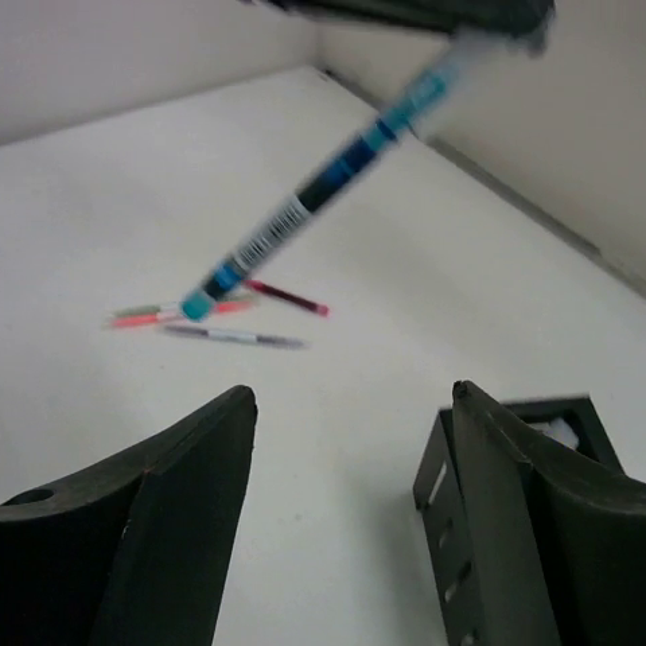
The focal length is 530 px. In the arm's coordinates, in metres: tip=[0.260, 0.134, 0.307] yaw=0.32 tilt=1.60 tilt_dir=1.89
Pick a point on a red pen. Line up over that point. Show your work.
Red pen: pixel (287, 298)
Going straight down, the gripper lands at: (330, 635)
Error right in the image ≈ -0.061 m
Error up in the image ≈ 0.313 m
Image right, in the arm's axes = (cos(yaw), sin(yaw)) = (cos(0.32), sin(0.32)) = (0.949, 0.315)
Image up, in the arm's axes = (-sin(yaw), cos(yaw)) = (-0.315, 0.949)
Move = error right × image right + error up × image up = -0.061 × (0.949, 0.315) + 0.313 × (-0.315, 0.949) = (-0.156, 0.278) m
New position = tip + move = (0.260, 0.134) + (-0.156, 0.278) = (0.104, 0.412) m
Length of the move = √((-0.156)² + 0.278²) = 0.319 m
Lined up to begin with (within 0.02 m)? 0.319 ≥ 0.02, so no
